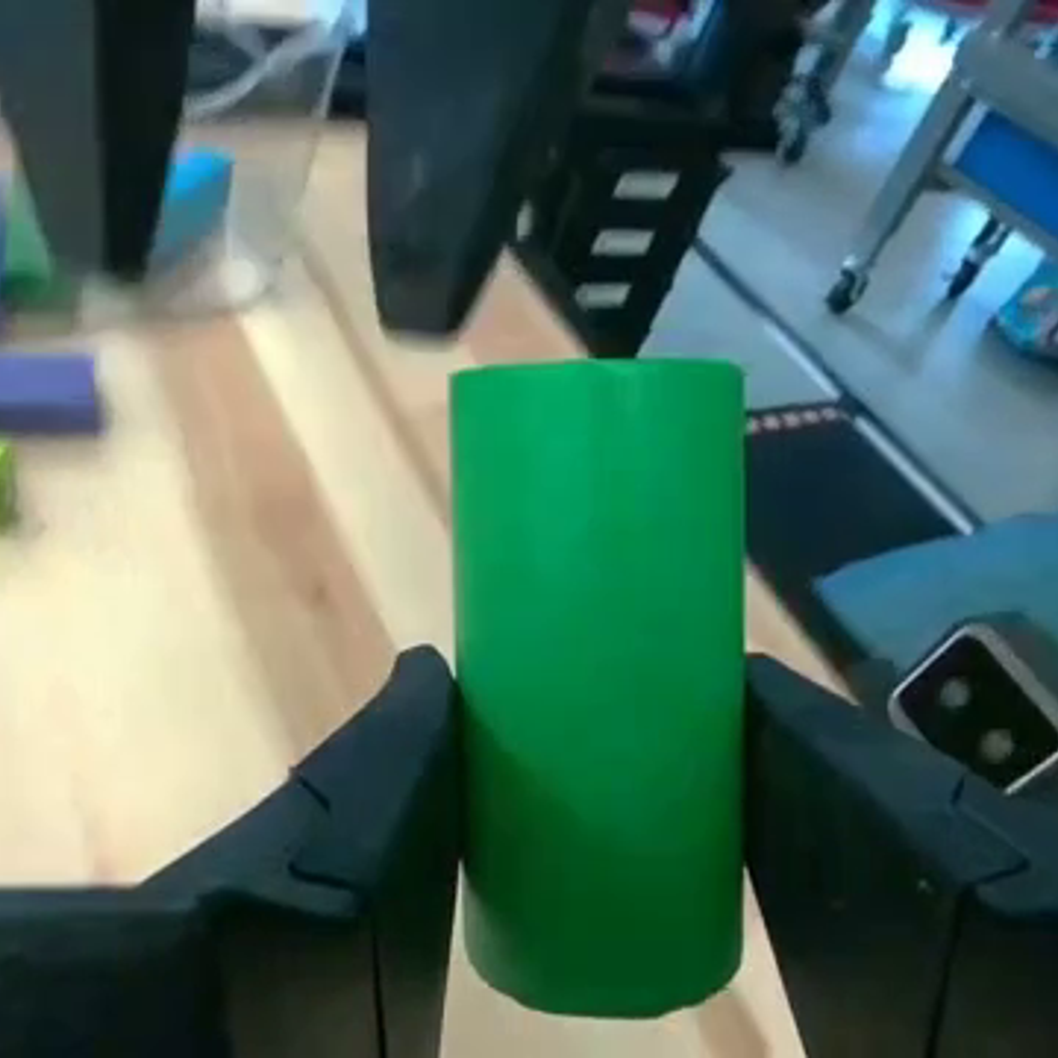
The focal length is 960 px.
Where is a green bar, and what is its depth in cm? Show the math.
Pixel: (601, 439)
Opposite edges: (462, 689), (742, 689)
Size in pixels = 742 - 462 = 280 px
True size ~ 2.6 cm
Depth = focal length * true size / size in pixels = 960 * 2.6 / 280 = 8.9 cm
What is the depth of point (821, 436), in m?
1.894
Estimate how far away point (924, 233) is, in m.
2.860
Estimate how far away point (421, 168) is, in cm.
12.0
